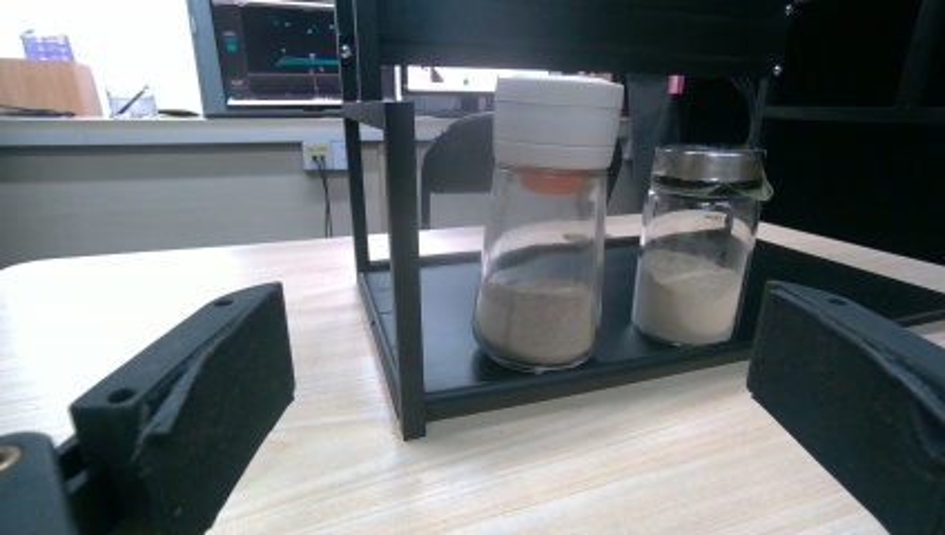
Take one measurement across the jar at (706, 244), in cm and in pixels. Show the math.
Physical size ≈ 6.6 cm
Endpoints: (644, 232), (748, 253)
Size in the image = √((748 - 644)² + (253 - 232)²) = 106 px
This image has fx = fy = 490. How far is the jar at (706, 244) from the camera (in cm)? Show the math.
Distance from the camera = focal length × physical size / size in the image = 490 × 6.6 / 106 = 30.5 cm
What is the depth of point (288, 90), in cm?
186.3
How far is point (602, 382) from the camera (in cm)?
29.4
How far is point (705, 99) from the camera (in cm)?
161.7
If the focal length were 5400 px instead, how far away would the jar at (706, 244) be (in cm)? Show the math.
Distance from the camera = focal length × physical size / size in the image = 5400 × 6.6 / 106 = 336.2 cm
